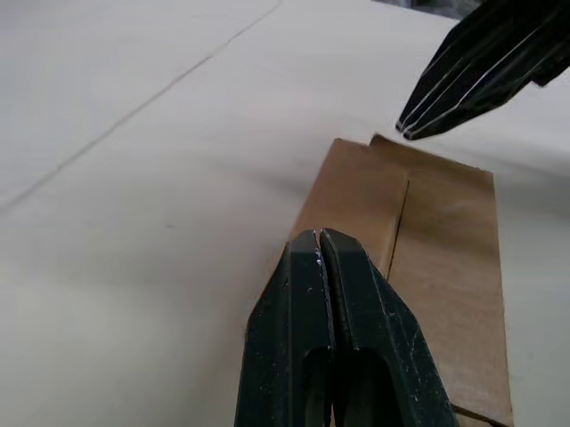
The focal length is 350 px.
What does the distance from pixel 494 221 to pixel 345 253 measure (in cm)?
8.2

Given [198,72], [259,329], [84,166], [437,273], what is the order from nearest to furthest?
[259,329]
[437,273]
[84,166]
[198,72]

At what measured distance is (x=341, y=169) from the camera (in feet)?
0.445

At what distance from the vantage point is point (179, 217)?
0.196 meters

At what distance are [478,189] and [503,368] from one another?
7.0cm

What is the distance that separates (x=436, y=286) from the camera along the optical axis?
0.106 meters

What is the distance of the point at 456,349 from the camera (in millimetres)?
93

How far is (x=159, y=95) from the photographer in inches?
11.00

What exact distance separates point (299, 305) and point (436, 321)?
0.054 metres

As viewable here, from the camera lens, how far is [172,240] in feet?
0.607

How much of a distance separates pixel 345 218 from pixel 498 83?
0.212 feet

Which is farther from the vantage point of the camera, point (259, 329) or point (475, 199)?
point (475, 199)

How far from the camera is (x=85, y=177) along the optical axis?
0.704 ft

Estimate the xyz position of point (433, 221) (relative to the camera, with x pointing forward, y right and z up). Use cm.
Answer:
(12.3, 5.2, -0.4)

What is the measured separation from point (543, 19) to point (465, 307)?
9.4 centimetres

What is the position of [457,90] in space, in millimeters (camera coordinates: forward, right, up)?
(114, 56, 40)

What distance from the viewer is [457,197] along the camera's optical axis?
131 mm

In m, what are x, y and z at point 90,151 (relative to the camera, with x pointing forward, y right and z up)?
(0.230, -0.130, 0.039)

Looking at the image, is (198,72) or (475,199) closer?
(475,199)

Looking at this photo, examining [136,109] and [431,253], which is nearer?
[431,253]

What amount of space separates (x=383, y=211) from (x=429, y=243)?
1.9 centimetres

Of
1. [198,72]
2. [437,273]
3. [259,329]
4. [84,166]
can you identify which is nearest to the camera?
[259,329]

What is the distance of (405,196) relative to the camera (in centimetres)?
12.8
